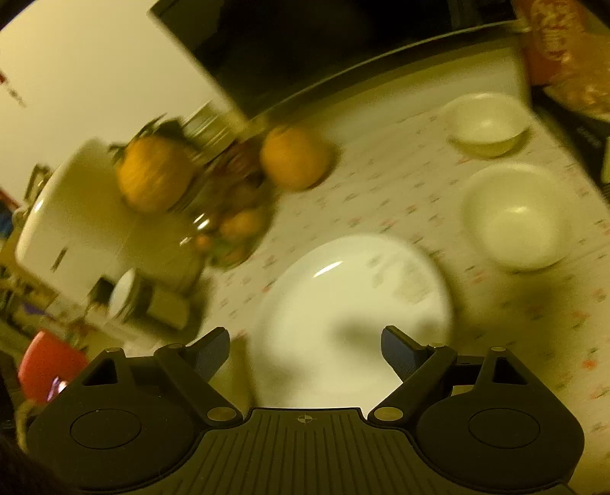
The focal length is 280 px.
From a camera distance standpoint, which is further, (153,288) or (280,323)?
(153,288)

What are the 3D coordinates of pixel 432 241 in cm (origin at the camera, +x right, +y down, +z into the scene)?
(12.5, -2.2, 26.2)

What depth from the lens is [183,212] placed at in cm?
34.3

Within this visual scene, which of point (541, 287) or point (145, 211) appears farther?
point (145, 211)

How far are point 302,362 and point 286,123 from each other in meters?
0.360

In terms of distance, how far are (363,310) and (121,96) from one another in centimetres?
54.9

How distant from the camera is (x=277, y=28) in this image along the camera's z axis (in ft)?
0.841

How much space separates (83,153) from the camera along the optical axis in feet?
0.962

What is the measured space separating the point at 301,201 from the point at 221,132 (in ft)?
0.532

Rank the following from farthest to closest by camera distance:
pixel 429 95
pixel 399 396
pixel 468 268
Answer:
pixel 429 95 > pixel 468 268 > pixel 399 396

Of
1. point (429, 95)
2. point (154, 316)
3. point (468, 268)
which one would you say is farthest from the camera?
point (429, 95)

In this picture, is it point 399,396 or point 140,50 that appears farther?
point 140,50

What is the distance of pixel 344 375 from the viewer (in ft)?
0.769

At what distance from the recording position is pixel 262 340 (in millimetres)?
264

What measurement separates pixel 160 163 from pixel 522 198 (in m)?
0.377

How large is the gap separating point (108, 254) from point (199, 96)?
0.292 metres

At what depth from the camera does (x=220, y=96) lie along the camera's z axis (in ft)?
1.265

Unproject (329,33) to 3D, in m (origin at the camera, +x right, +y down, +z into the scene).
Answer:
(0.029, -0.280, 0.262)

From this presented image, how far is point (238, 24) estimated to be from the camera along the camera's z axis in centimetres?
24.9

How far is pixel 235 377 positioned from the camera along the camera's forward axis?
0.299m

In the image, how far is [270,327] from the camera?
0.273 m

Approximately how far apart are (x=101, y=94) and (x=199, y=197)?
0.355 metres

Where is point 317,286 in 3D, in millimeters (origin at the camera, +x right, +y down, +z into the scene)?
(11, 22, 284)
